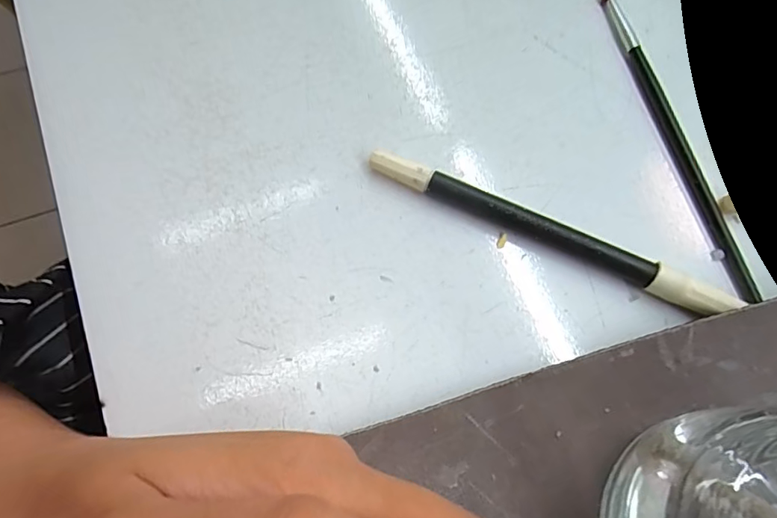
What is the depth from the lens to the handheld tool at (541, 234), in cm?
17.4
